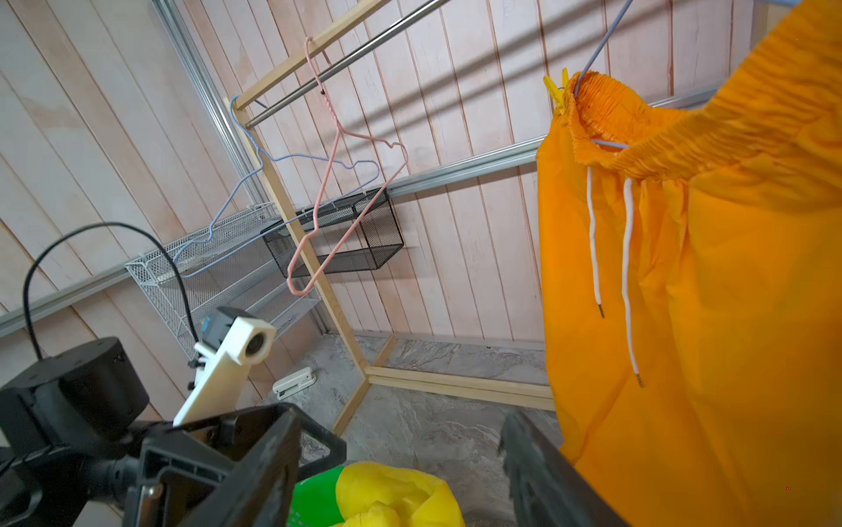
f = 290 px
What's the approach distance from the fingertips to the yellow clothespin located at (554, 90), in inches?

14.2

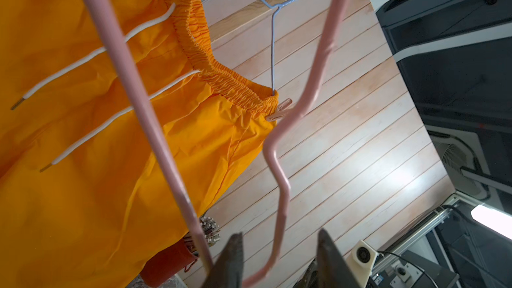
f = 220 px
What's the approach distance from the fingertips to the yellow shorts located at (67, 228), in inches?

5.7

